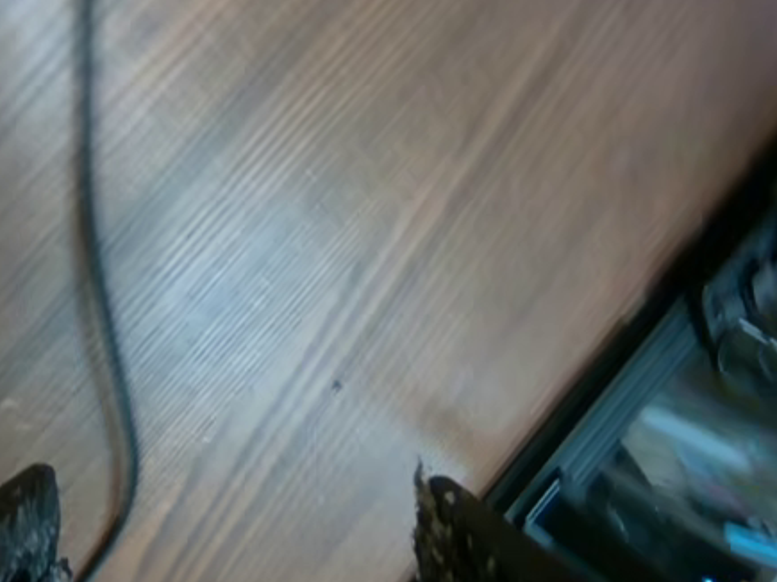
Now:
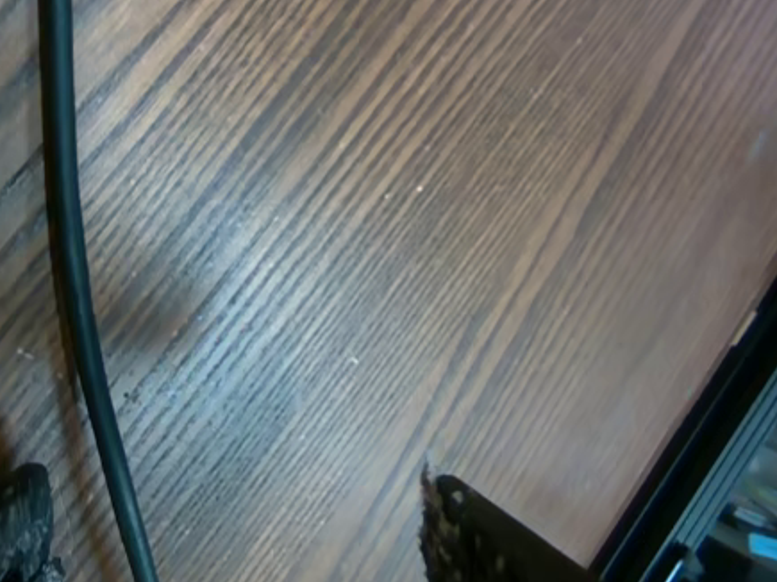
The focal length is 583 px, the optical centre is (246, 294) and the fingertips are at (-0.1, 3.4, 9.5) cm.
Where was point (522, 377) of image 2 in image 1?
[405, 312]
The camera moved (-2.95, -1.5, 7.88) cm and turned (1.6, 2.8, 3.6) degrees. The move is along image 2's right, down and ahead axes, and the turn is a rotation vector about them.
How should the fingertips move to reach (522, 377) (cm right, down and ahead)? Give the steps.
Match in image 1: (405, 312)
Lens distortion: small
Corrected for the turn = (405, 312) rotated by (-1.6, -2.8, -3.6) degrees = (376, 319)
Disparity in x = 376 - 522 = -146 px
Pixels from centre = 376 - 246 = 130 px
Depth = (focal length × move right - pixels from centre × move ahead) / disparity = (583 × (-2.95) - 130 × 7.88) / (-146) = (-1719.85 - 1024.4) / (-146) = -2744.25 / (-146) = 18.8 cm
Right of the camera = (x - centre x) × depth / focal length = (522 - 246) × 18.8 / 583 = 8.9 cm
Down from the camera = (y - centre y) × depth / focal length = (377 - 294) × 18.8 / 583 = 2.7 cm
From the fingertips = (right, down, depth) - fingertips = (8.9, 2.7, 18.8) - (-0.1, 3.4, 9.5) = (9.0, -0.7, 9.3) cm
Between the fingers? no
